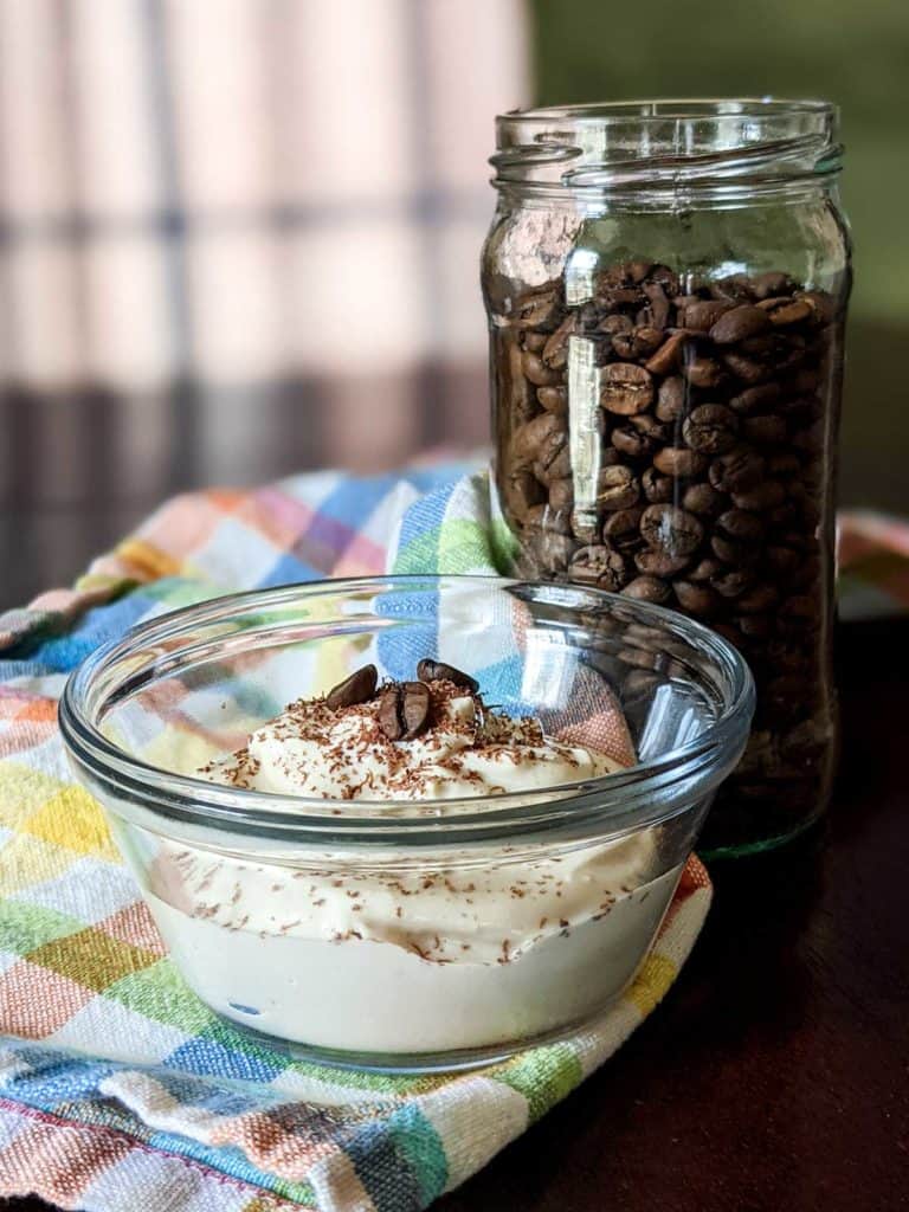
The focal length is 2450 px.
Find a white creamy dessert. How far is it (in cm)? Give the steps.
Pixel: (410, 903)
Edge pixels: (152, 885), (671, 893)
Span in the image = sqrt((671 - 152)**2 + (893 - 885)**2) = 519 px
Physical span ~ 8.7 cm
Depth = focal length * physical span / span in the image = 2450 * 8.7 / 519 = 41.1 cm
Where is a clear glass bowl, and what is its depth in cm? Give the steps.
Pixel: (410, 866)
Edge pixels: (109, 818), (706, 804)
Span in the image = sqrt((706 - 109)**2 + (818 - 804)**2) = 597 px
Physical span ~ 10.1 cm
Depth = focal length * physical span / span in the image = 2450 * 10.1 / 597 = 41.4 cm
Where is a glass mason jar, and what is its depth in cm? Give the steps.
Pixel: (683, 392)
Edge pixels: (627, 107), (767, 840)
Span in the image = sqrt((767 - 627)**2 + (840 - 107)**2) = 746 px
Physical span ~ 14.4 cm
Depth = focal length * physical span / span in the image = 2450 * 14.4 / 746 = 47.3 cm
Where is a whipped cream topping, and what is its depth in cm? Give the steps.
Pixel: (412, 897)
Edge pixels: (161, 897), (652, 871)
Span in the image = sqrt((652 - 161)**2 + (897 - 871)**2) = 492 px
Physical span ~ 8.1 cm
Depth = focal length * physical span / span in the image = 2450 * 8.1 / 492 = 40.3 cm
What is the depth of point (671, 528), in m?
0.471
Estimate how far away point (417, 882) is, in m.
0.403
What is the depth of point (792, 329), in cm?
46.4
